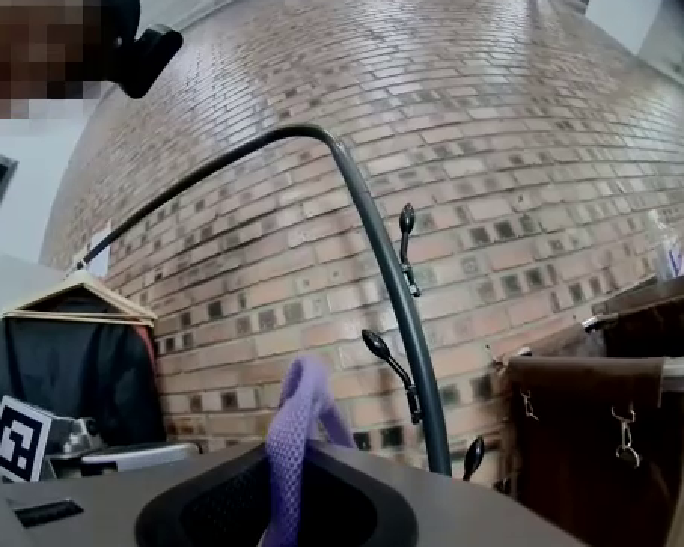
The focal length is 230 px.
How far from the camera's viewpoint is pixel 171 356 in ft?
1.688

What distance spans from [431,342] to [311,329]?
0.260m

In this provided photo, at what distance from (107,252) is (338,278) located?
3.445 feet

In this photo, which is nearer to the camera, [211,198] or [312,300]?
[312,300]

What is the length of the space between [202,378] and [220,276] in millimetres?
291

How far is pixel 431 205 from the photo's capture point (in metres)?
0.559

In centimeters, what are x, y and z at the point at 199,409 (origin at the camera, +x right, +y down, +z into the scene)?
(-37.1, 36.0, 45.9)

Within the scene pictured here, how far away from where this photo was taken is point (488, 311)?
0.471 meters

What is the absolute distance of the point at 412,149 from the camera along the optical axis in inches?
24.37

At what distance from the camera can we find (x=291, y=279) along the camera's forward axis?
0.540 meters

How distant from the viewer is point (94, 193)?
35.64 inches

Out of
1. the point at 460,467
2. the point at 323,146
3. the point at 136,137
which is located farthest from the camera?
the point at 136,137

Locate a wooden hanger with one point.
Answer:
(115, 297)

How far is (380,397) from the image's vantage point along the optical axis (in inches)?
17.26

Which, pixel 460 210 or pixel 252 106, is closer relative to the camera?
pixel 460 210

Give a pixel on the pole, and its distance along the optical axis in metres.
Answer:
(409,320), 0.255 metres

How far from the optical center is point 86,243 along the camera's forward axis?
769 mm

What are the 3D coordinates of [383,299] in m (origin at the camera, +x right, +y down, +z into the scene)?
(0.091, 0.054, 0.501)

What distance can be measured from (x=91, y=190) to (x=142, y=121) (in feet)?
1.890
